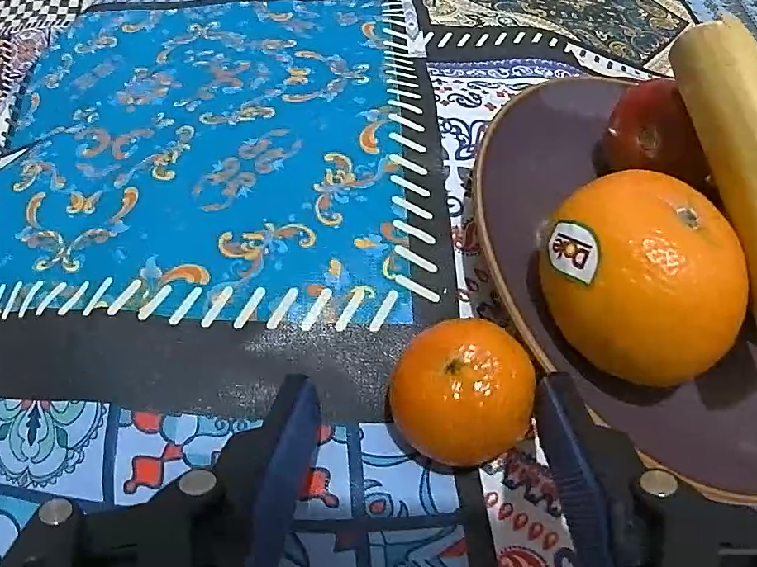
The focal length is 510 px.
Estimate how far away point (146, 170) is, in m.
0.170
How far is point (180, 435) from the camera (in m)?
0.119
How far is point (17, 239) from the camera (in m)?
0.143
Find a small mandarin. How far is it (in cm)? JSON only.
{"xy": [462, 390], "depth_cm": 11.5}
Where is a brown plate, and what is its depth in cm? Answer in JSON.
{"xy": [744, 451], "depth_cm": 13.6}
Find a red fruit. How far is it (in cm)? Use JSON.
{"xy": [643, 129], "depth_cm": 17.8}
